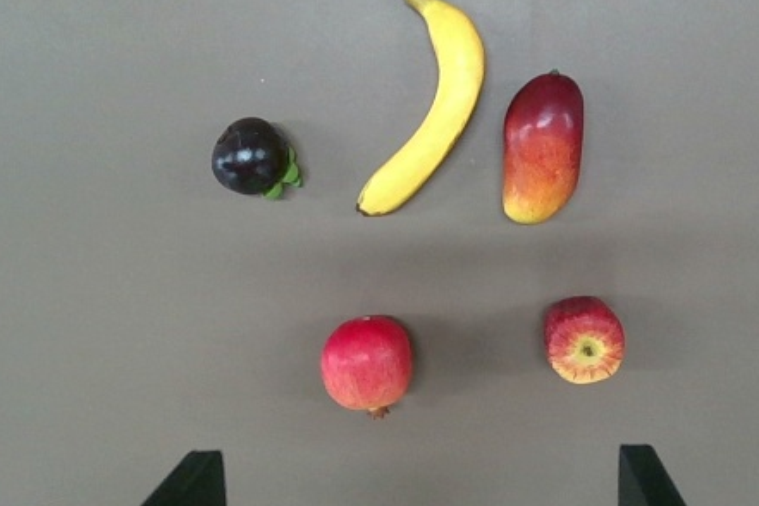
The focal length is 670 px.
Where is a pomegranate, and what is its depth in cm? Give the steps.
Pixel: (365, 353)
Endpoints: (365, 317), (365, 410)
Apparent size = 410 − 317 = 93 px
True size ≈ 7.5 cm
Distance from the camera = focal length × true size ÷ apparent size = 670 × 7.5 ÷ 93 = 54.0 cm
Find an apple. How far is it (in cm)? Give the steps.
Pixel: (584, 331)
Endpoints: (584, 296), (584, 382)
Apparent size = 382 − 296 = 86 px
True size ≈ 7.0 cm
Distance from the camera = focal length × true size ÷ apparent size = 670 × 7.0 ÷ 86 = 54.5 cm
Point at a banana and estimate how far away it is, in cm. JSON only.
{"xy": [456, 43], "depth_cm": 52.3}
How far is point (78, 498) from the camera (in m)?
0.638
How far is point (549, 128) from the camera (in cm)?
50.6
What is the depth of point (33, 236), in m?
0.591
